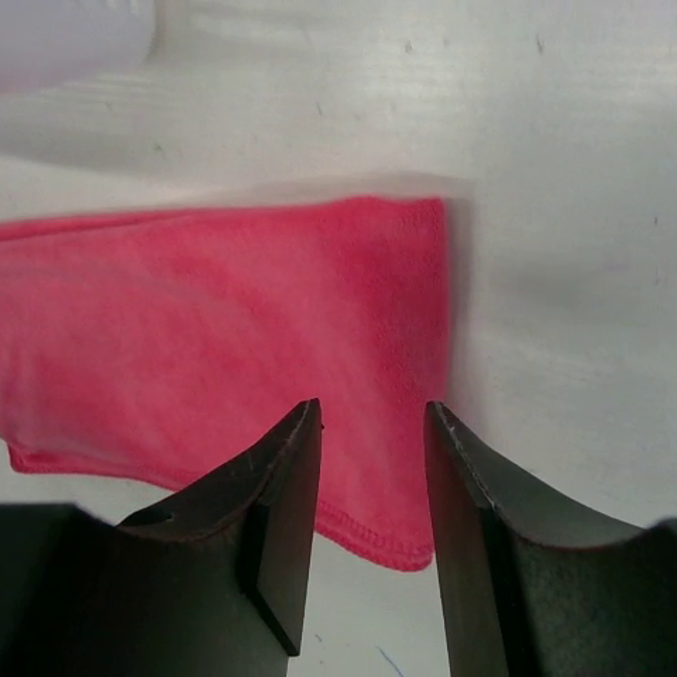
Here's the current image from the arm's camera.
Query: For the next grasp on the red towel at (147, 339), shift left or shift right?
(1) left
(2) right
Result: 1
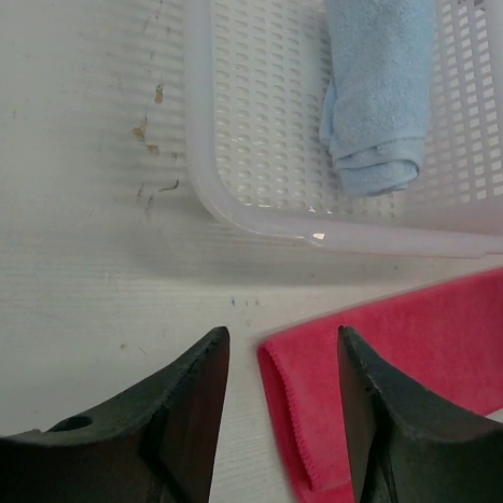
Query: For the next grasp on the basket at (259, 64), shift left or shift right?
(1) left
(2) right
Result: 1
